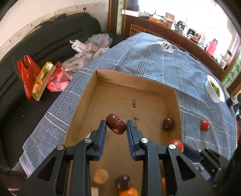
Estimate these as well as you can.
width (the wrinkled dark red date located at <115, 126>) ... 1.9 centimetres
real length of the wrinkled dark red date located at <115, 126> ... 3.2 centimetres
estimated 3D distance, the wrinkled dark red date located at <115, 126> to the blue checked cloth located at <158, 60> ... 33.2 centimetres
